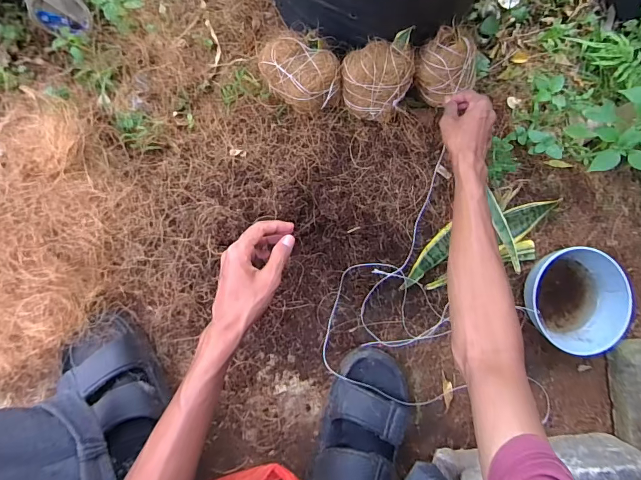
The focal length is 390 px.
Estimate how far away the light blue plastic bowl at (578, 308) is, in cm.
58.1
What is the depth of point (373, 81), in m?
0.522
